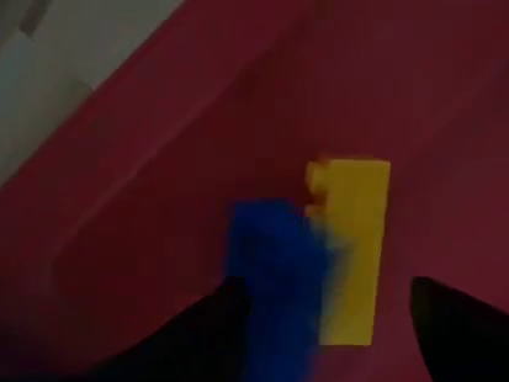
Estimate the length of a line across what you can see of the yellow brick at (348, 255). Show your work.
Physical size ≈ 6.5 cm
Edges: (348, 159), (348, 345)
Size in pixels = 345 - 159 = 186 px
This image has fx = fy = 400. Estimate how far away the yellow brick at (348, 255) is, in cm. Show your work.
Distance = focal length · physical size / size in pixels = 400 · 6.5 / 186 = 14.0 cm
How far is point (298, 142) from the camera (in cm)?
15.6
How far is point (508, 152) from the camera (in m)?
0.165
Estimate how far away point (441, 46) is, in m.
0.152
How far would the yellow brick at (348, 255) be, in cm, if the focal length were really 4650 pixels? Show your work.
Distance = focal length · physical size / size in pixels = 4650 · 6.5 / 186 = 162.5 cm
